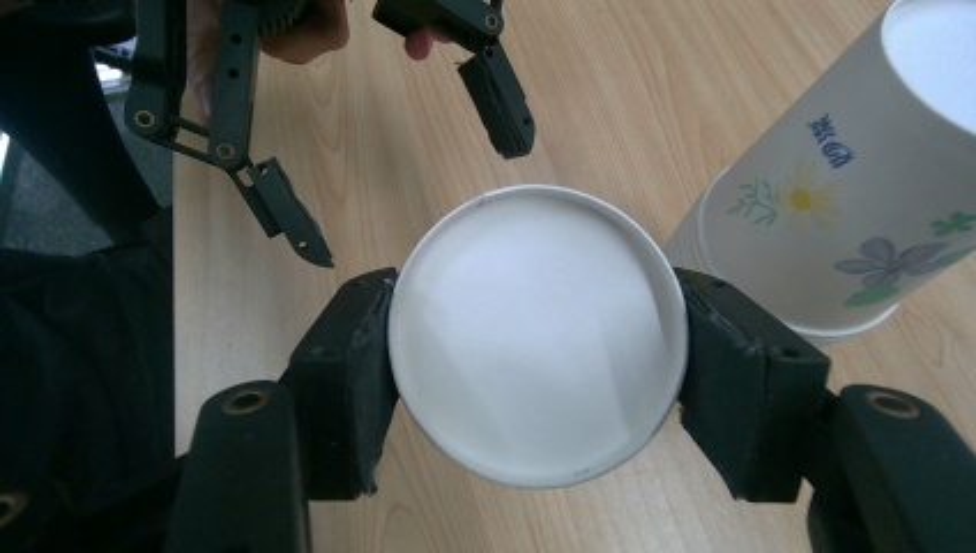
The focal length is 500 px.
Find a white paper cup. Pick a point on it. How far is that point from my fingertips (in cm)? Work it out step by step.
Where the fingertips would meet: at (526, 305), depth ≈ 11.2 cm
White paper cup: at (832, 222), depth ≈ 13.0 cm
Ahead = object depth - fingertip depth = 13.0 - 11.2 = 1.8 cm
Right of the fingertips ≈ 8.2 cm
Down from the fingertips ≈ -2.1 cm
Distance = √(ahead² + right² + down²) = √(1.8² + 8.2² + (-2.1)²) = 8.7 cm
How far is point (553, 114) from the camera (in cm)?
32.7
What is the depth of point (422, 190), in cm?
30.2
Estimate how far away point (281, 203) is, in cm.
15.8
